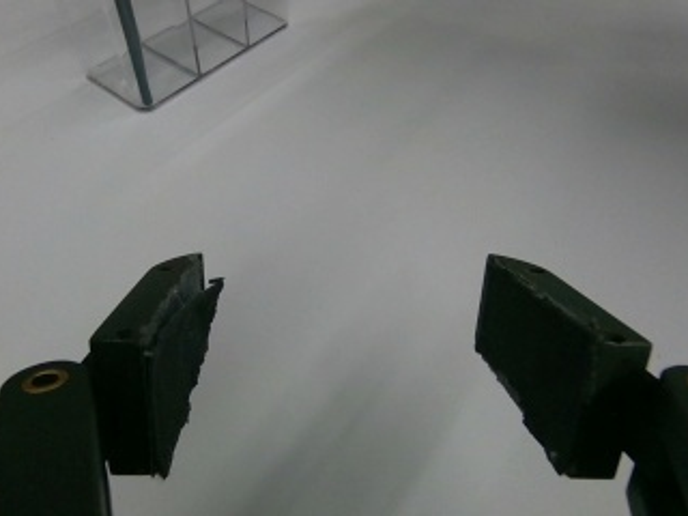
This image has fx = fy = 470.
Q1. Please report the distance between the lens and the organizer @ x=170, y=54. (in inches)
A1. 9.7 in.

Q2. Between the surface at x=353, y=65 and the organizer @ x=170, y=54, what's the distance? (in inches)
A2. 4.4 in.

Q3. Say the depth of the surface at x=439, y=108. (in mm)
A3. 276 mm.

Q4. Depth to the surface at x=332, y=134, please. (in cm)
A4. 25.7 cm.

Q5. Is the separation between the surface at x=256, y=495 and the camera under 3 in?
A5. No.

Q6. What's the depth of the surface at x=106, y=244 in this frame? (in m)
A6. 0.204 m.

